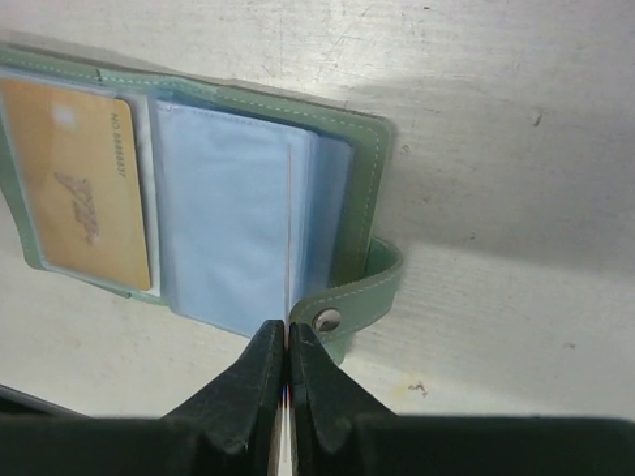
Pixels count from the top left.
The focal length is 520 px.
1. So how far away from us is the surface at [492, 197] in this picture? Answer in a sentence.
That's 16.1 cm.
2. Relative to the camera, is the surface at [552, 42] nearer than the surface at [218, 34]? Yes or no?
yes
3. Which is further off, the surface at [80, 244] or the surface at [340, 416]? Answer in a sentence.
The more distant is the surface at [80, 244].
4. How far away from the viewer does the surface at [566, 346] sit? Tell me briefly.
Roughly 17.8 cm.
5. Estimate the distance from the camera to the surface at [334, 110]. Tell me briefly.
Roughly 16.2 cm.
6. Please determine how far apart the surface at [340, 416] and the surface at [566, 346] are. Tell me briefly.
Straight line: 13.1 cm.
